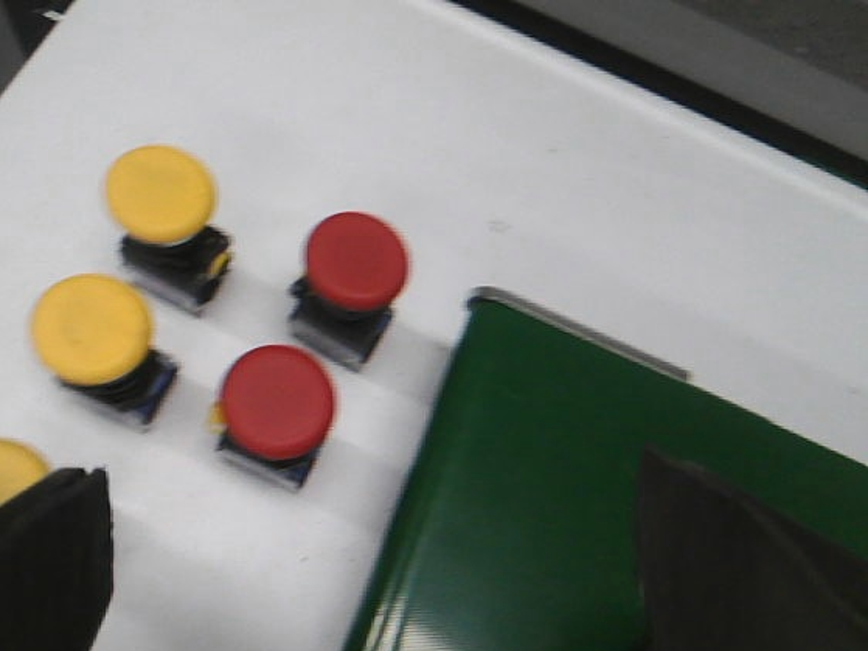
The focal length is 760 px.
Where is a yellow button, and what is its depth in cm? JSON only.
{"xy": [159, 187], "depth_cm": 26.8}
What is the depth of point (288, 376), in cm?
25.2
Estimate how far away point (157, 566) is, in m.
0.292
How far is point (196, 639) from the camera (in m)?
0.284
